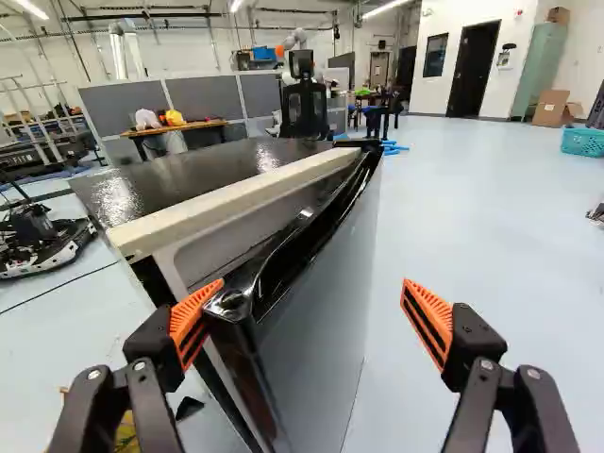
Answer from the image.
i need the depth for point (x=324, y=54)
About 735.7 cm
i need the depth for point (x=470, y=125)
About 516.6 cm
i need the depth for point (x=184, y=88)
About 253.8 cm
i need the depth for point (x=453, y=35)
About 538.0 cm
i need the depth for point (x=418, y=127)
About 534.2 cm
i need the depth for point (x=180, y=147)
About 282.9 cm
